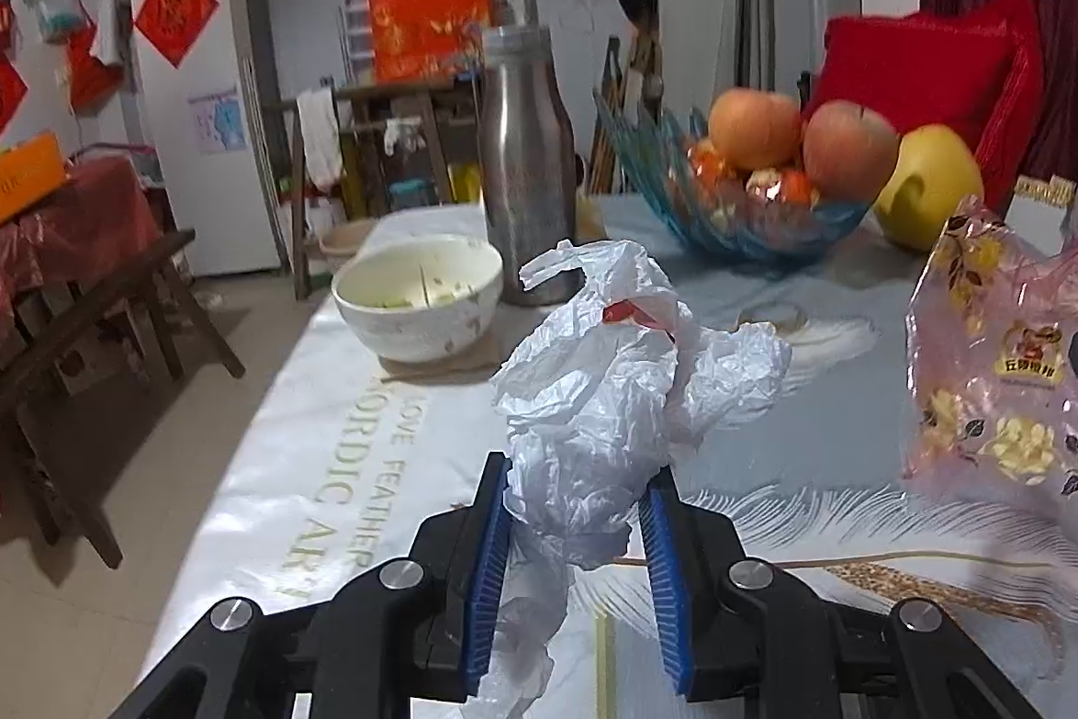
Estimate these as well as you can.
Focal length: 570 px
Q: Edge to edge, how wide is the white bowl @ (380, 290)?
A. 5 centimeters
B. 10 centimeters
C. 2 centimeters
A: B
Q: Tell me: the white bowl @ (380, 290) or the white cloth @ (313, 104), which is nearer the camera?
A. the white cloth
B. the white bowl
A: B
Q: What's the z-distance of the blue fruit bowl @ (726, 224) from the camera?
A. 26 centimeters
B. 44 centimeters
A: B
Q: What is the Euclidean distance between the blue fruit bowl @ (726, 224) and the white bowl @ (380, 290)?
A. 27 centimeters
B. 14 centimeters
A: A
